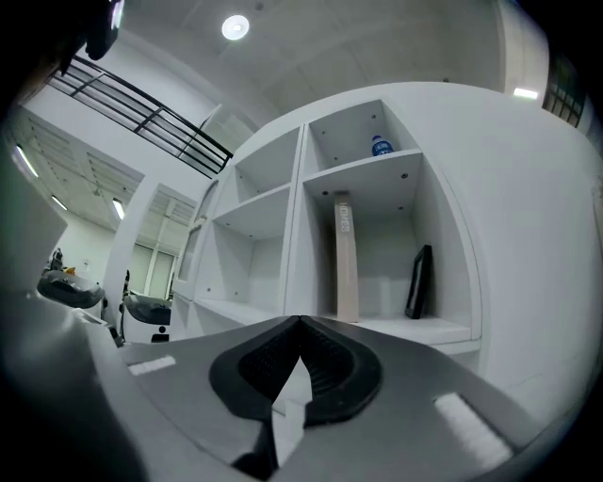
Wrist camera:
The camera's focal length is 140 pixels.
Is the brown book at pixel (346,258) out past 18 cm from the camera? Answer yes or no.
yes
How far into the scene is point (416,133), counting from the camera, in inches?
8.3 in
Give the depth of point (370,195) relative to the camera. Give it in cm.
33.5 cm
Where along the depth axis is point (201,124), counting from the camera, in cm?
219.6 cm
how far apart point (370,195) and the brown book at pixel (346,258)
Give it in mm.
190 mm
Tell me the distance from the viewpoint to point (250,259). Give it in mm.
681 mm
